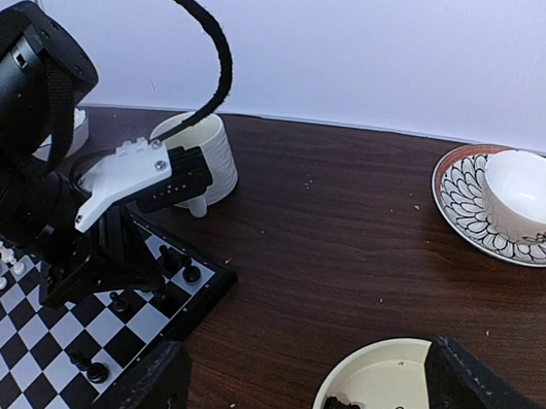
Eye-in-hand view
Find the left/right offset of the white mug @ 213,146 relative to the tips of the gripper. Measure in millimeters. 102 mm left.
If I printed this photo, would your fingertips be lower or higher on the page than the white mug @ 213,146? Lower.
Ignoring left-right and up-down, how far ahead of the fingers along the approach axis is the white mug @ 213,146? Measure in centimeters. Around 30.0 cm.
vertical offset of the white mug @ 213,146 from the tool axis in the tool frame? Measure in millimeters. 37 mm down.
